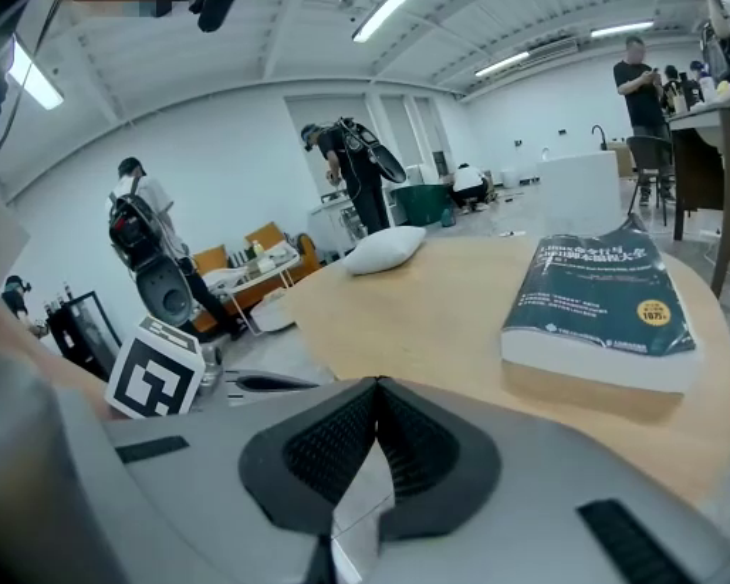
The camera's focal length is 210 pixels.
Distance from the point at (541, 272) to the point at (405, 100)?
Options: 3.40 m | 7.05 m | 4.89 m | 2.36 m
4.89 m
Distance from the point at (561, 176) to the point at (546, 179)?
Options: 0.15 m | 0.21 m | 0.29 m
0.15 m
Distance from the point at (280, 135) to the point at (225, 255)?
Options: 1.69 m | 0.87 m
1.69 m
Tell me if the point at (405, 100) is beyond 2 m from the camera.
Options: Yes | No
Yes
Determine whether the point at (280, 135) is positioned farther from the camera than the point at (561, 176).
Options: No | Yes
Yes
